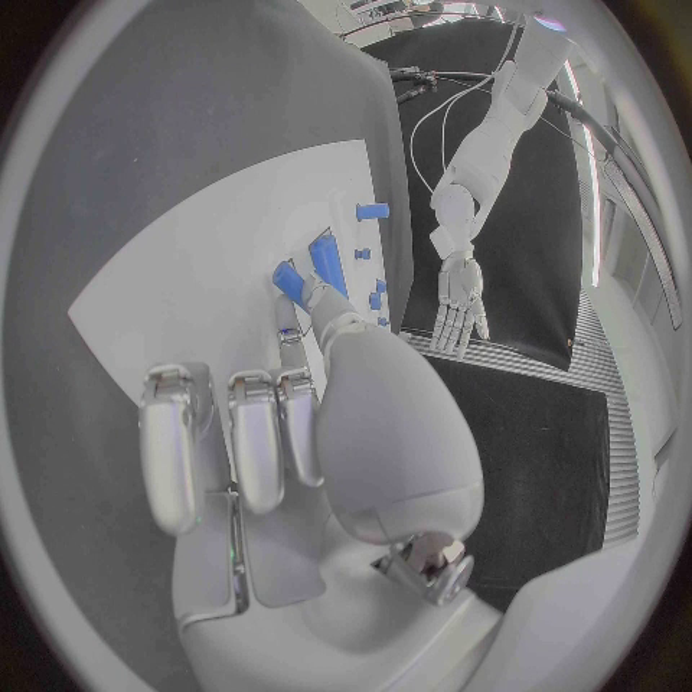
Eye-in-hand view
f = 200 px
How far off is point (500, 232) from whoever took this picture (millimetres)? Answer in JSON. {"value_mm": 680}
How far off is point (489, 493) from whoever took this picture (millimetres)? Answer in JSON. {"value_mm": 556}
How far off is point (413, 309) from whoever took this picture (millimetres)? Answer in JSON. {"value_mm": 1080}
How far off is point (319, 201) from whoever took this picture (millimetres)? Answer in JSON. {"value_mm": 189}
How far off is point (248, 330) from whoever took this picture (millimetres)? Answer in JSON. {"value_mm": 135}
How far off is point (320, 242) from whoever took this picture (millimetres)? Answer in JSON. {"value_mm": 163}
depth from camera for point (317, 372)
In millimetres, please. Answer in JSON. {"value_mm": 217}
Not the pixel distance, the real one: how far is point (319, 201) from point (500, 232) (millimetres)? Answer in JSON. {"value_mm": 982}
